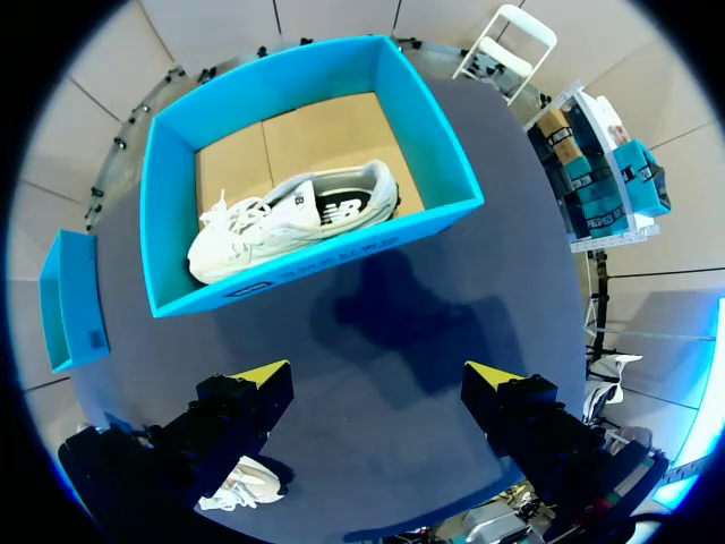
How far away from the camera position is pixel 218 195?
0.308 m

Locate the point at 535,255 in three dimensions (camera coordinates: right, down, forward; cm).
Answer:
(29.4, -4.4, 37.7)

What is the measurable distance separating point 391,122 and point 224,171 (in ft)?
0.953

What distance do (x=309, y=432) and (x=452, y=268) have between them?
350 millimetres

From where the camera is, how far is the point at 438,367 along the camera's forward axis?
1.136 ft

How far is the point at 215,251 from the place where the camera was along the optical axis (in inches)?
9.27

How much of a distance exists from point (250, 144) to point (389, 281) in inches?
12.94

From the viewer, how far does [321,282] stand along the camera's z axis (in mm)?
329

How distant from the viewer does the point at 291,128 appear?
1.068 feet

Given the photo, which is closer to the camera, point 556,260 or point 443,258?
point 443,258

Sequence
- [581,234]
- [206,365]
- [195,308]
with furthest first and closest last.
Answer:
1. [581,234]
2. [206,365]
3. [195,308]

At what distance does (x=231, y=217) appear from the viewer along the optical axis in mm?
231

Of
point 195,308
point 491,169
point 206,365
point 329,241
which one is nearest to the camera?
point 329,241

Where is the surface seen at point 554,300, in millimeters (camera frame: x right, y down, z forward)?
(352, 44, 381)

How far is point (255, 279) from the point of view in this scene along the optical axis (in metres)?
0.203

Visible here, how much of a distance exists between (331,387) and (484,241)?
332mm

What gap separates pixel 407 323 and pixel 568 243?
398mm

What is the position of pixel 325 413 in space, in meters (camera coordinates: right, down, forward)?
(-0.082, 0.208, 0.323)

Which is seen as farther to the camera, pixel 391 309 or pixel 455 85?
pixel 455 85

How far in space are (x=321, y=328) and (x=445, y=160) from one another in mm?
273

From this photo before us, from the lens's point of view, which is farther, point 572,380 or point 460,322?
point 572,380

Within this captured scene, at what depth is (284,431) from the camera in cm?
31.3

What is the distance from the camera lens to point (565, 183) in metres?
0.909
